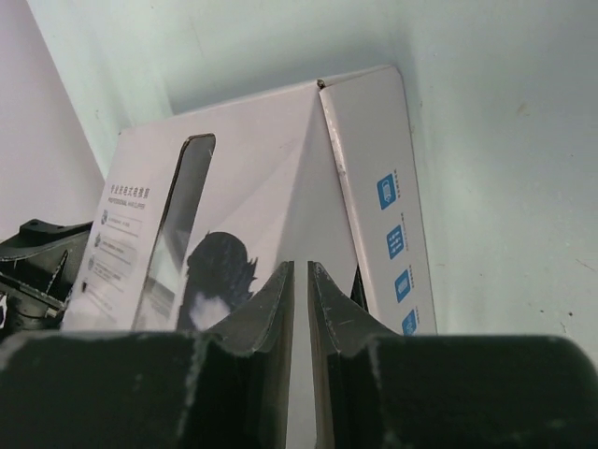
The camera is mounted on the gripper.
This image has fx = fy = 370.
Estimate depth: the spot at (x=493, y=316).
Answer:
Around 8.5 inches.
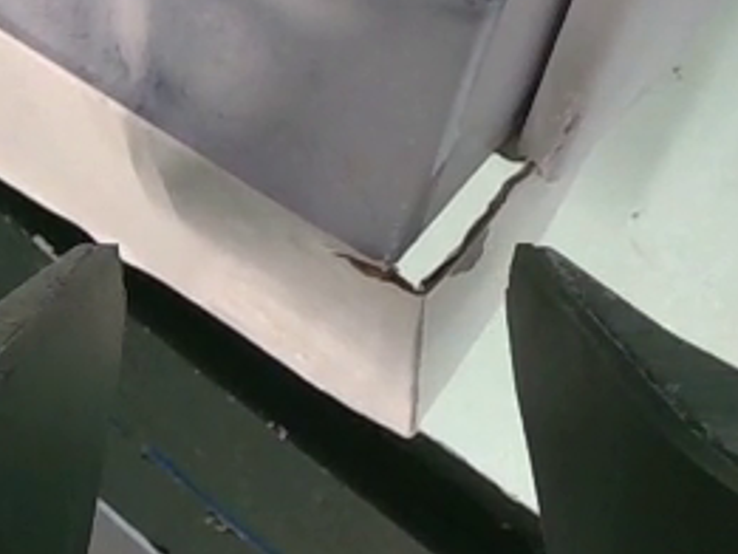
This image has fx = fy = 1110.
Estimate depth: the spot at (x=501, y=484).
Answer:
Around 11.8 inches.
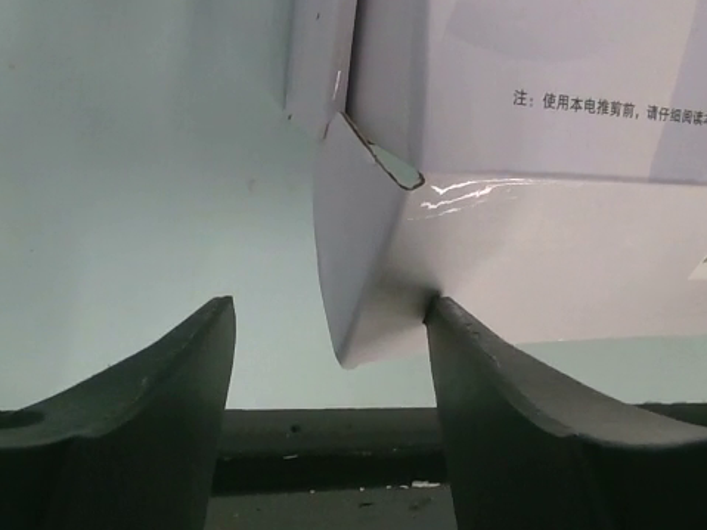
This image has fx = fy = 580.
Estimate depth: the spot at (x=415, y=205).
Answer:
Around 5.7 inches.
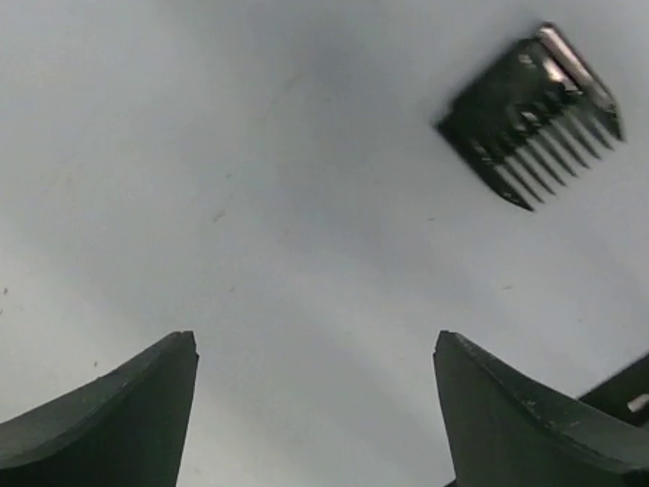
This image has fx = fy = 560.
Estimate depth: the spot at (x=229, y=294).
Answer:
Around 9.8 inches.
